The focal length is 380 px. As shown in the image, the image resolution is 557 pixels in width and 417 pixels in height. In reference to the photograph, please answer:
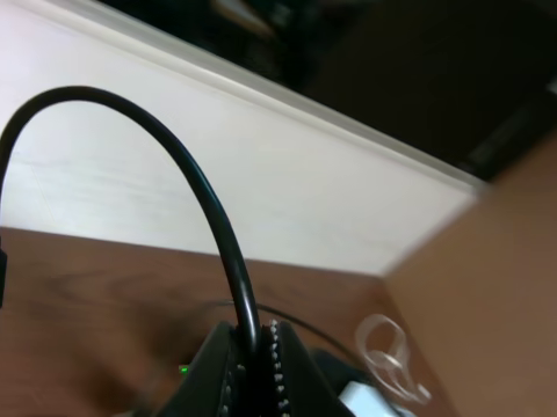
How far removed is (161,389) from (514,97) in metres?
1.08

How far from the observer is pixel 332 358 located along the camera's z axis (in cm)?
33.8

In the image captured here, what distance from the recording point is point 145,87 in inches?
19.71

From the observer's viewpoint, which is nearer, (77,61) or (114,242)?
(77,61)

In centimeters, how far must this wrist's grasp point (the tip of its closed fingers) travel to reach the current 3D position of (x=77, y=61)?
47.8

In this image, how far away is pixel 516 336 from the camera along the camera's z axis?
0.86m

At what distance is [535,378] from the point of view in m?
0.82

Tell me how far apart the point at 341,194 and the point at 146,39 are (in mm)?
494

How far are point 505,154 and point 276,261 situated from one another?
749 mm

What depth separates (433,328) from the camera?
100.9cm

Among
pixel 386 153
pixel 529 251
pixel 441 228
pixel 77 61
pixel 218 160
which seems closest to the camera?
pixel 77 61

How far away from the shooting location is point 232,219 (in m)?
0.75

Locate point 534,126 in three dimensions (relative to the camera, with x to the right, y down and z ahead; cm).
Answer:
(71.7, -23.0, 109.6)

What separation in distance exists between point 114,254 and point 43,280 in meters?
0.13

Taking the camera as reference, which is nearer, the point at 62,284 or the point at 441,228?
the point at 62,284

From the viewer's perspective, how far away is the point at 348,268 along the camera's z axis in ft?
3.51

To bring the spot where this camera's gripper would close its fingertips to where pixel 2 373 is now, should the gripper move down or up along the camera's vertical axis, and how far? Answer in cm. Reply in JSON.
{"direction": "down", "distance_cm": 17.5}

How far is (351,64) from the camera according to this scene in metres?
0.88

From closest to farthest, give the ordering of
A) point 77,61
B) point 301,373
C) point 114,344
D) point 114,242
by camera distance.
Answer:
point 301,373 → point 77,61 → point 114,344 → point 114,242

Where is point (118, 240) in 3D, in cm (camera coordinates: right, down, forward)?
(-30.0, 6.0, 68.9)

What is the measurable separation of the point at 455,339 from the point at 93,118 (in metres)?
0.95

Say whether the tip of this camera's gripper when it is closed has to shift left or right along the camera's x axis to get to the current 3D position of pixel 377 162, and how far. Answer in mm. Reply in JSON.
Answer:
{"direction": "right", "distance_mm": 207}

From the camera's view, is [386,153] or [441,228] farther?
[441,228]

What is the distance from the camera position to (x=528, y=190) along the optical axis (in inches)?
35.44

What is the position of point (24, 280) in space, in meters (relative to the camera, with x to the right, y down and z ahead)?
(-0.384, 0.110, 0.543)

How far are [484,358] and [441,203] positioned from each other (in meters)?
0.38

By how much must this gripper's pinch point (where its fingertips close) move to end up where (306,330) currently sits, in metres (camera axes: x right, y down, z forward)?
(0.067, 0.232, 0.727)
